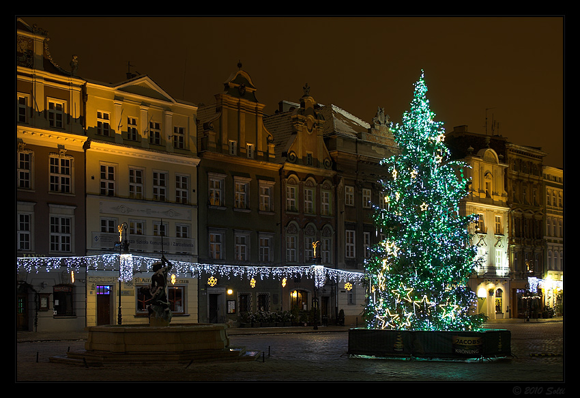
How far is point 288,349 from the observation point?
29.4 meters

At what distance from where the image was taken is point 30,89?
40812 millimetres

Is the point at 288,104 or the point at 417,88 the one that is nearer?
the point at 417,88

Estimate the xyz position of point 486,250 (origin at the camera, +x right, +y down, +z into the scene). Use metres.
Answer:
(16.54, 4.36, 67.69)

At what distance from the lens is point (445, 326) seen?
2619 cm

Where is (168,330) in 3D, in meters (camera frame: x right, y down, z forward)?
(-3.46, 3.74, 22.91)

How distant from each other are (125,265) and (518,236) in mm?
40975

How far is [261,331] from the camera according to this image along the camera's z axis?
4347cm

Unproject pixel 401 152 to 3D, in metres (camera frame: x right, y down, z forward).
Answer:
(3.92, -1.63, 28.31)

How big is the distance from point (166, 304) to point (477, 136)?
2057 inches

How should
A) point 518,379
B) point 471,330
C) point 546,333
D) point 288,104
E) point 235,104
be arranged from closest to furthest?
1. point 518,379
2. point 471,330
3. point 546,333
4. point 235,104
5. point 288,104

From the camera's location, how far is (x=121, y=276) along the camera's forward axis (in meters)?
42.4

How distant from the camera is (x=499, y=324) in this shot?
54219mm

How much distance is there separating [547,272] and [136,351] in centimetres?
5969

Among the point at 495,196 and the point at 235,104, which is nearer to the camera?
the point at 235,104

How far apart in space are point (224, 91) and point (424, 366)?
3057cm

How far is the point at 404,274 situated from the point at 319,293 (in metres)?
27.6

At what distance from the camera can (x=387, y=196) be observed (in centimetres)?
2828

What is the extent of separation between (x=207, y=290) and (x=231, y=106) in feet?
37.5

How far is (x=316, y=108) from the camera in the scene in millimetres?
60188

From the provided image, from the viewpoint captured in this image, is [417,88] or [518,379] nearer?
[518,379]

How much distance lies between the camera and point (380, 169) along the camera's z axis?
59.5m

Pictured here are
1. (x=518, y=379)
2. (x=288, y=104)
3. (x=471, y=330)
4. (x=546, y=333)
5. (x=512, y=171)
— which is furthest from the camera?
(x=512, y=171)
